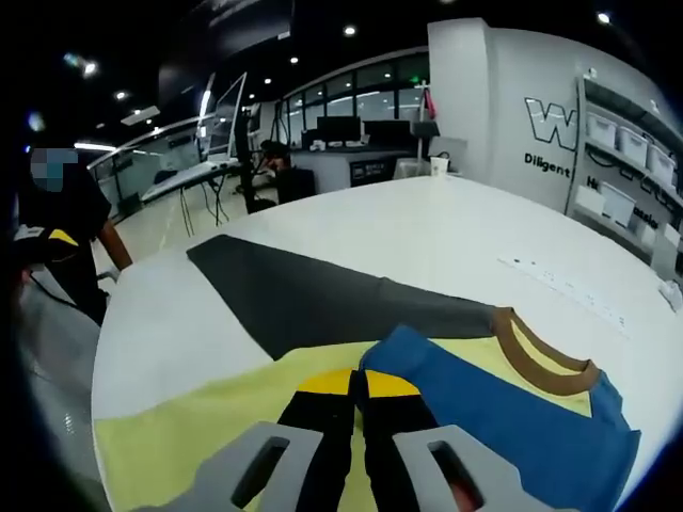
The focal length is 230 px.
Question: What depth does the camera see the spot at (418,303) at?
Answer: It's roughly 0.22 m from the lens.

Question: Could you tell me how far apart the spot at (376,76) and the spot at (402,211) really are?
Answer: It's about 4.10 m.

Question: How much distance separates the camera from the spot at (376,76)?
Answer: About 2.91 m from the camera.

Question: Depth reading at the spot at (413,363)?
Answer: 0.15 m, roughly.

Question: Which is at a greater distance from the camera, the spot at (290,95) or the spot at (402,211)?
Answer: My answer is the spot at (290,95).

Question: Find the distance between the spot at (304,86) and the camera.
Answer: The camera is 4.09 m from the spot at (304,86).

